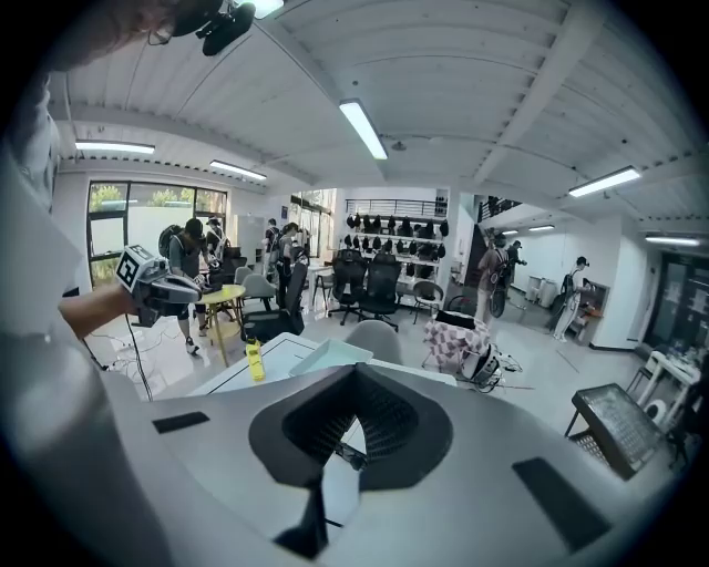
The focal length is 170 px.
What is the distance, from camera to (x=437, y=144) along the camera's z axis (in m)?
1.948

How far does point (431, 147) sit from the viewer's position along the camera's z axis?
206.9cm

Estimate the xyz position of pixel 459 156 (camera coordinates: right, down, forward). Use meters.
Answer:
(1.715, -2.093, 2.108)

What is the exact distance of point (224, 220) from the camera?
12.801 ft

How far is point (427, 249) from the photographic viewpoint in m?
2.888

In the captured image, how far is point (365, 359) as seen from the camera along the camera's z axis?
0.493 meters

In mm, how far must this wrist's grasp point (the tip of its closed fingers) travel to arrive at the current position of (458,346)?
1413

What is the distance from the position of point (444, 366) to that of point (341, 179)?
423.6 cm

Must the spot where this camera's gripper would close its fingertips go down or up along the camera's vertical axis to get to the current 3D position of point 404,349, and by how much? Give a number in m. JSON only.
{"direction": "down", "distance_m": 0.808}

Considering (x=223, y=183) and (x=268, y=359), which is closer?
(x=268, y=359)

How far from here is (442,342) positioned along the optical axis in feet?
4.193

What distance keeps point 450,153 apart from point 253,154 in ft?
11.181

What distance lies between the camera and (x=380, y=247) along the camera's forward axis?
320.1 centimetres

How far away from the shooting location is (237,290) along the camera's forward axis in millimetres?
1513

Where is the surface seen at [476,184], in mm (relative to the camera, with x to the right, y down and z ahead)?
(2456, -2000, 2651)

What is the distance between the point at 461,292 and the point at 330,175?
15.663 ft

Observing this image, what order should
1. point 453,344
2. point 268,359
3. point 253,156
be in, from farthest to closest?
point 253,156 > point 453,344 > point 268,359

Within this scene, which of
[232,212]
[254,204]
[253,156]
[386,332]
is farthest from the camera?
[254,204]

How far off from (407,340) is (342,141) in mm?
3214

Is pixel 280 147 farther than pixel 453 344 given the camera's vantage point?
Yes

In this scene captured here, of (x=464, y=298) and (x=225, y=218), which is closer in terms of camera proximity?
(x=464, y=298)

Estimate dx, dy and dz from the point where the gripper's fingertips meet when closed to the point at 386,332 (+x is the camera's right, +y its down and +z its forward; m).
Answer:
(0.191, 0.242, 0.861)

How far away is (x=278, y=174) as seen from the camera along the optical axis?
351.3cm

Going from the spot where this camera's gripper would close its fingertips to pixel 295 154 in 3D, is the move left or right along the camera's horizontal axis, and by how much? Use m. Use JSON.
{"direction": "left", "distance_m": 1.049}

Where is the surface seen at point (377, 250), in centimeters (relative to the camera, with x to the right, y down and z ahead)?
(43.1, -63.7, 322.2)

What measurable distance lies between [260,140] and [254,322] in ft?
9.474

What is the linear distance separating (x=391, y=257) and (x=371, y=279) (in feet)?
1.532
